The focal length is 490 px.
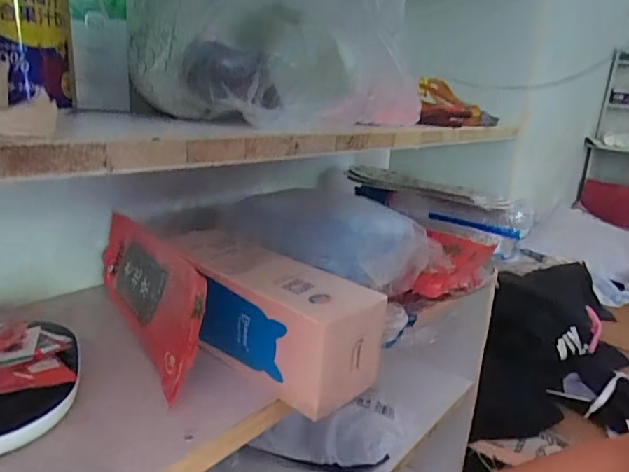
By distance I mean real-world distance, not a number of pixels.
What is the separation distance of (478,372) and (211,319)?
21.37 inches

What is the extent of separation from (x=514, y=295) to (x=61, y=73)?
1059 mm

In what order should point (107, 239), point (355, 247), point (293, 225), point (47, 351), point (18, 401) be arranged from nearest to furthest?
point (18, 401) < point (47, 351) < point (355, 247) < point (293, 225) < point (107, 239)

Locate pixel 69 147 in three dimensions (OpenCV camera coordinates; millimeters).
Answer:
(-105, -38, 210)

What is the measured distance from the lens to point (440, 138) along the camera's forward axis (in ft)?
1.611

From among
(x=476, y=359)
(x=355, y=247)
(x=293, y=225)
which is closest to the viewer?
(x=355, y=247)

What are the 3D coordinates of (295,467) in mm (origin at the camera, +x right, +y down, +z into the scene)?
(-22, 275, 581)

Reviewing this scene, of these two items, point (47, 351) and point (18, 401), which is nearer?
point (18, 401)

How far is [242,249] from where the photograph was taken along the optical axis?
46.6 cm

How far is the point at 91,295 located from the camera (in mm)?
559

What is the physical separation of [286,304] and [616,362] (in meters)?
1.143

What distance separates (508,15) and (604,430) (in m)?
0.741

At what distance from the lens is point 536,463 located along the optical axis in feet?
1.264

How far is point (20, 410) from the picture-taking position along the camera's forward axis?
31.5 centimetres

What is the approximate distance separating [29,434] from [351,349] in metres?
0.215

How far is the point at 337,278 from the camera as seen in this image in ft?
1.365

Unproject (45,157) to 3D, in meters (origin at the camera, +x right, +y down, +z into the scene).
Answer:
(-0.111, -0.033, 0.202)

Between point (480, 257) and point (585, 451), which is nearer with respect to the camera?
point (585, 451)

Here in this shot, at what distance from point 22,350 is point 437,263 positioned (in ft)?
1.220

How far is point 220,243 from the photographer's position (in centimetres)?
48.2

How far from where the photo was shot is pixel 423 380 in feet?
2.653

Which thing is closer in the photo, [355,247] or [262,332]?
[262,332]

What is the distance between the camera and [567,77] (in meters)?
2.421
